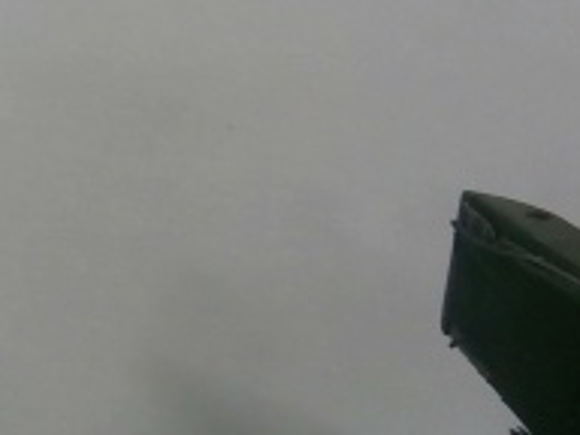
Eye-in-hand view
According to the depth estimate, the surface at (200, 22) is 20.3 cm from the camera.
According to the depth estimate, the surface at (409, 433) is 16.0 cm from the camera.
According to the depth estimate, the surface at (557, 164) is 20.9 cm from the camera.
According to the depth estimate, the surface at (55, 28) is 18.9 cm from the camera.
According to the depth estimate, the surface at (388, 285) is 17.7 cm from the camera.
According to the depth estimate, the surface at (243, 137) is 18.6 cm from the camera.
